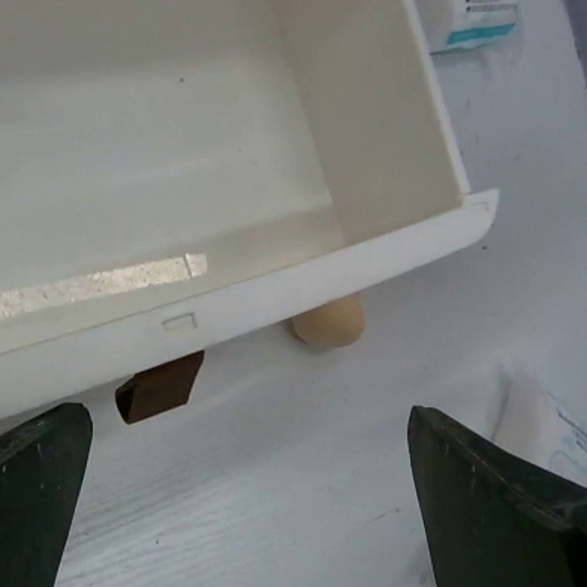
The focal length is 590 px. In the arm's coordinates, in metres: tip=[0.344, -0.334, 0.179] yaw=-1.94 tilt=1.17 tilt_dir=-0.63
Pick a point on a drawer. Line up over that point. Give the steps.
Drawer: pixel (99, 183)
Going straight down, the gripper lands at: (91, 444)
Offset right in the image ≈ -0.024 m
Offset up in the image ≈ 0.092 m
Image right, in the arm's axes = (cos(yaw), sin(yaw)) = (cos(-1.94), sin(-1.94)) = (-0.361, -0.933)
Image up, in the arm's axes = (-sin(yaw), cos(yaw)) = (0.933, -0.361)
Move = offset right × image right + offset up × image up = -0.024 × (-0.361, -0.933) + 0.092 × (0.933, -0.361) = (0.095, -0.011) m
New position = tip + move = (0.344, -0.334) + (0.095, -0.011) = (0.439, -0.345) m
Distance to move = √(0.095² + (-0.011)²) = 0.096 m
Lined up already (within 0.02 m)? 0.096 ≥ 0.02, so no
